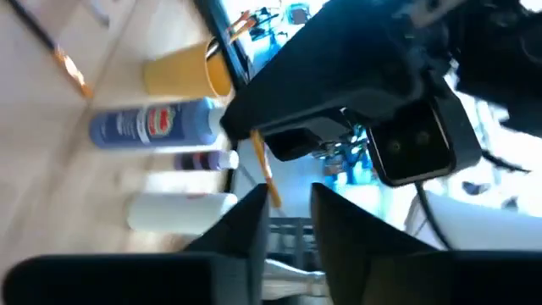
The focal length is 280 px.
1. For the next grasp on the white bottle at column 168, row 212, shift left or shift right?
Left.
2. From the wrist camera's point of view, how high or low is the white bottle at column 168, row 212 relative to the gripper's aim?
Down: 5.0 in.
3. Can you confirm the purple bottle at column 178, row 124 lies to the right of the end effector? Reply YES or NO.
NO.
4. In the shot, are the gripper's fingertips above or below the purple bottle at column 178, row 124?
Below.
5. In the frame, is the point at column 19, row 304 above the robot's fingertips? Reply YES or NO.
NO.
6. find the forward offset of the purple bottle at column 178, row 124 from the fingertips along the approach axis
6.4 in.
